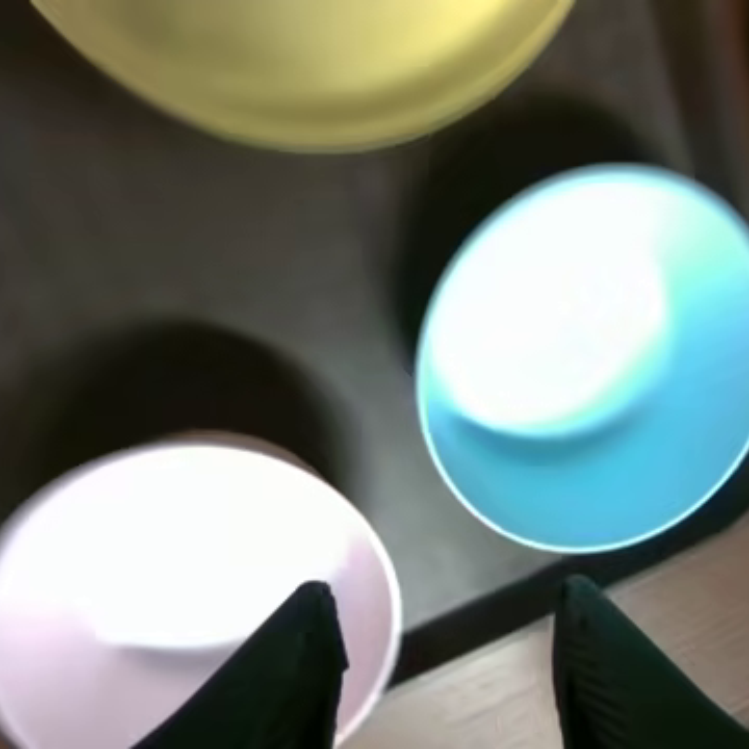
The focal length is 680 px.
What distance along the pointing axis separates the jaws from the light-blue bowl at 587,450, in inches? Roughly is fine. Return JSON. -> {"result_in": 6}
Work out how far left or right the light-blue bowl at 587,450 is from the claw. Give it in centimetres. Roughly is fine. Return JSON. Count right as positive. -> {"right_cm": 6}
